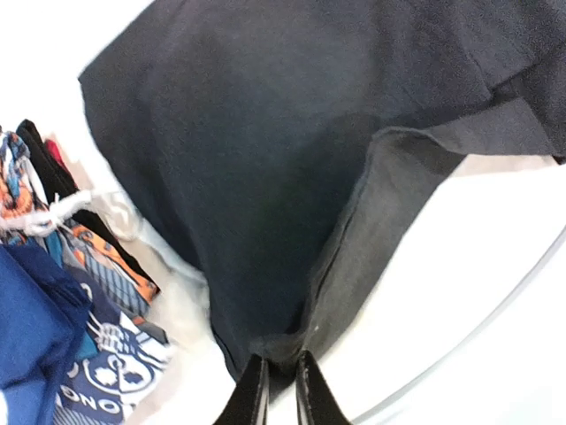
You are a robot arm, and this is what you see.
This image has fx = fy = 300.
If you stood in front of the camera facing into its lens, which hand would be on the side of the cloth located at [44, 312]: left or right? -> right
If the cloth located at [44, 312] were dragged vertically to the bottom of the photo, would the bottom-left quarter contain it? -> yes
